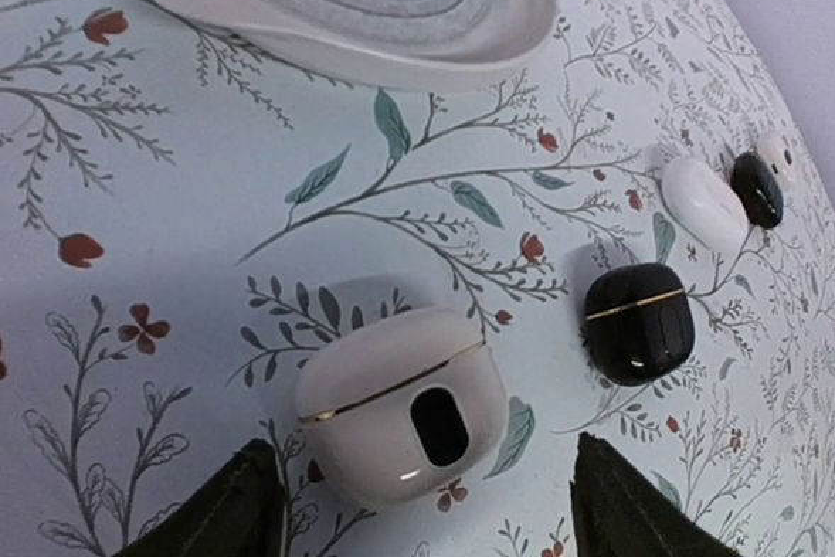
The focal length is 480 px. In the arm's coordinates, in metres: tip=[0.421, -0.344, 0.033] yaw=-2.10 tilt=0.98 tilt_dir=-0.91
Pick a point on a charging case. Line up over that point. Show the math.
Charging case: pixel (400, 401)
Where the gripper would land: (413, 464)
Error right in the image ≈ -0.004 m
Error up in the image ≈ 0.014 m
Image right, in the arm's axes = (cos(yaw), sin(yaw)) = (cos(-2.10), sin(-2.10)) = (-0.505, -0.863)
Image up, in the arm's axes = (-sin(yaw), cos(yaw)) = (0.863, -0.505)
Move = error right × image right + error up × image up = -0.004 × (-0.505, -0.863) + 0.014 × (0.863, -0.505) = (0.014, -0.004) m
Goal = tip + move = (0.421, -0.344) + (0.014, -0.004) = (0.435, -0.348) m
Length of the move = √(0.014² + (-0.004)²) = 0.015 m
Lined up already (within 0.02 m)? 0.015 < 0.02, so yes
